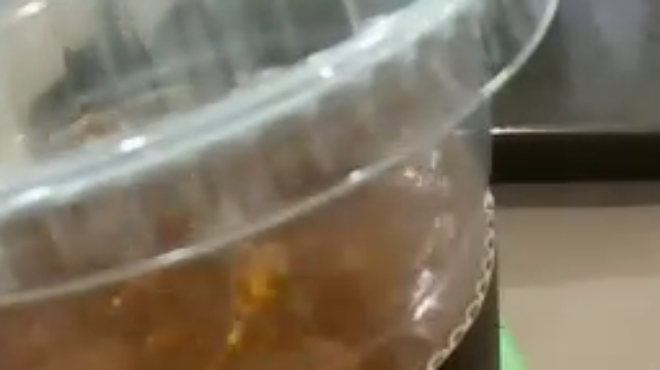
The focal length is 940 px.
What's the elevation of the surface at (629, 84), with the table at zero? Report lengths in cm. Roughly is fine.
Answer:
Approximately 0 cm
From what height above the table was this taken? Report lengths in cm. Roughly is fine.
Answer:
Approximately 18 cm
